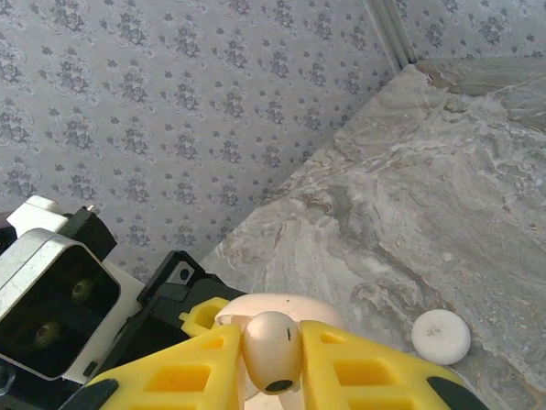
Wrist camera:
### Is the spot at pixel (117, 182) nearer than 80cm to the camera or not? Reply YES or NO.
YES

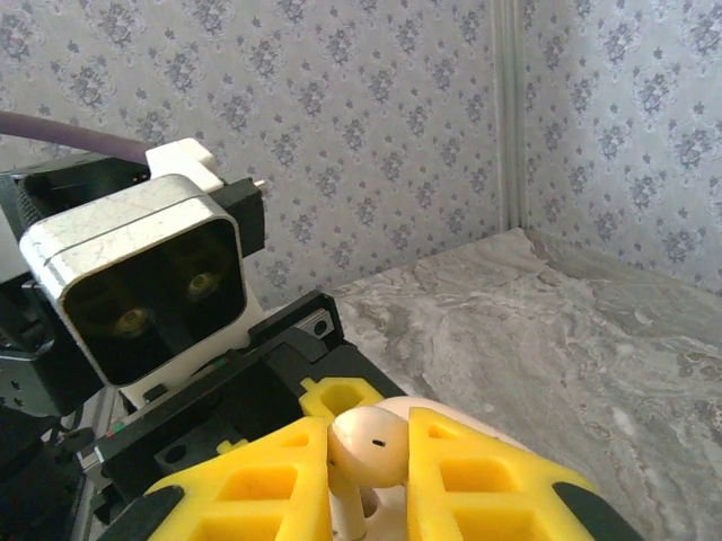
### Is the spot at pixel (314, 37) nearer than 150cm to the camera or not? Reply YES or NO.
YES

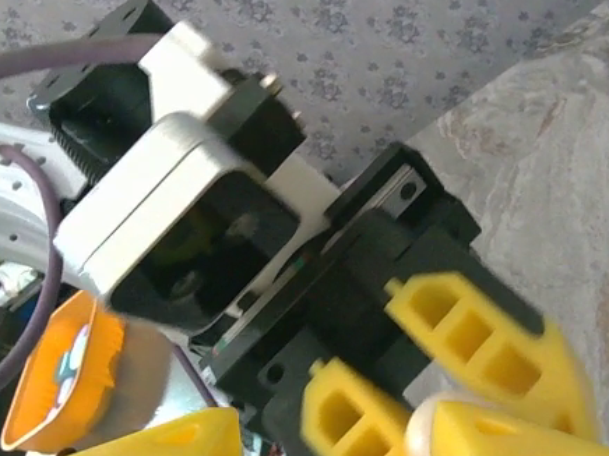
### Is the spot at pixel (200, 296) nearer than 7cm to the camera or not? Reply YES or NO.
NO

